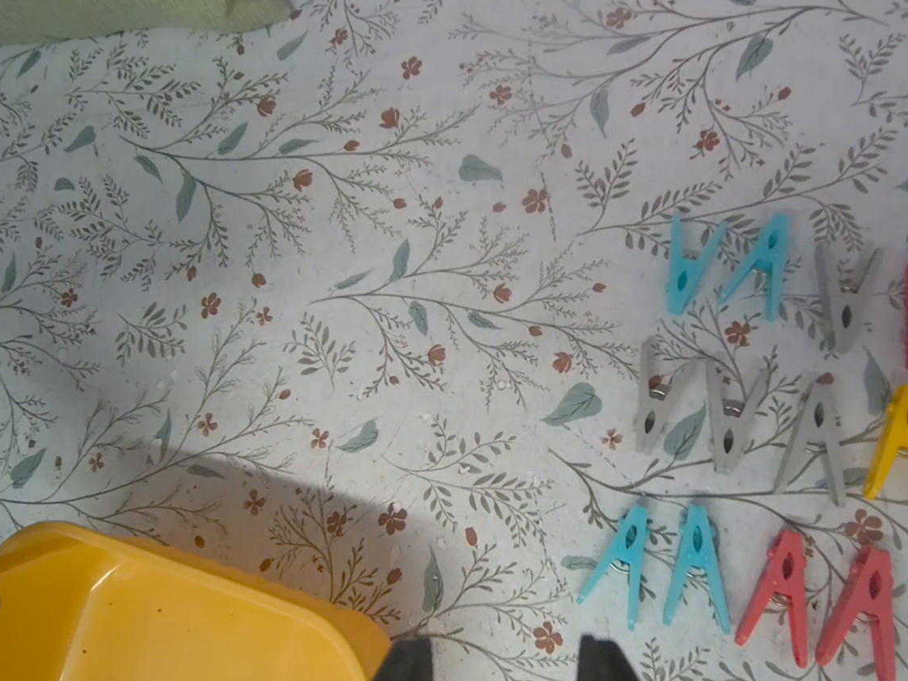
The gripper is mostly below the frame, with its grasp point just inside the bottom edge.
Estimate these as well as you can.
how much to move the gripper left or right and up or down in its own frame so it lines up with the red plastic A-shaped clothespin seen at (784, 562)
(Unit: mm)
The alignment correction needed for the red plastic A-shaped clothespin seen at (784, 562) in the gripper frame is 136 mm right and 109 mm down.
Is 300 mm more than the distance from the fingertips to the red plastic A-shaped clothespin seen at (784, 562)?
yes
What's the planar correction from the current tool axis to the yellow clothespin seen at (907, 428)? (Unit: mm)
The alignment correction needed for the yellow clothespin seen at (907, 428) in gripper coordinates is 192 mm right and 52 mm down.
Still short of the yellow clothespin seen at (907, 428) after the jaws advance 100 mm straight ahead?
yes
